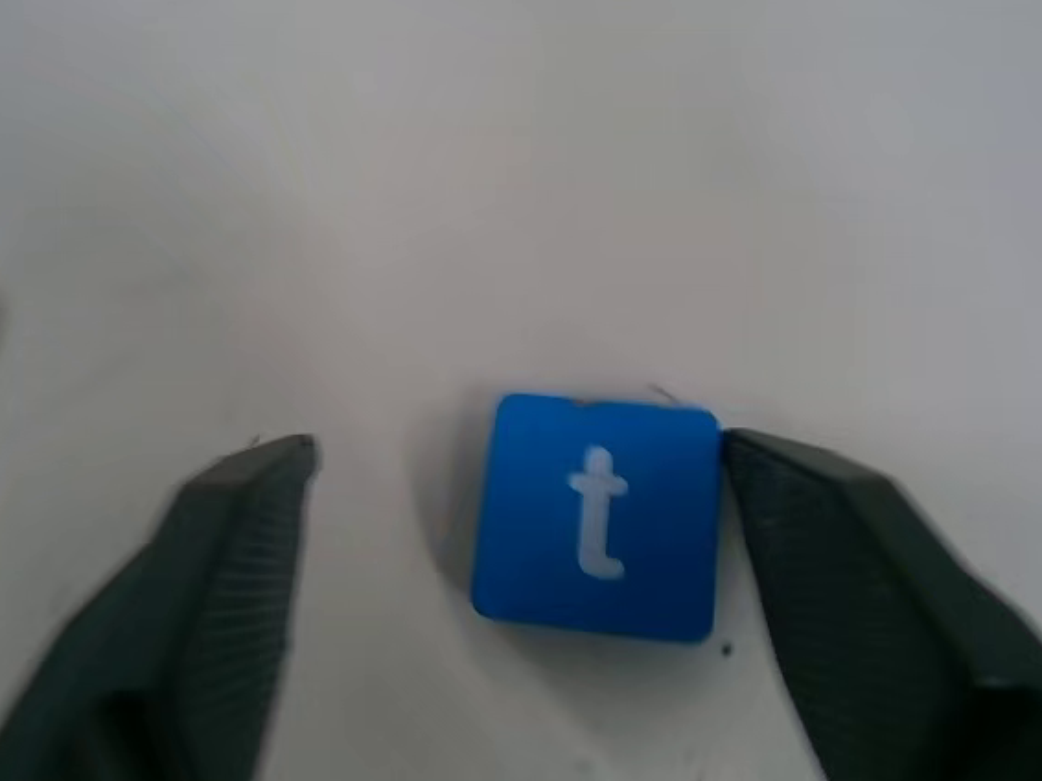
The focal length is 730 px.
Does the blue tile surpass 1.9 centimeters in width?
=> yes
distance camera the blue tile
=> It's about 11.0 centimeters away.
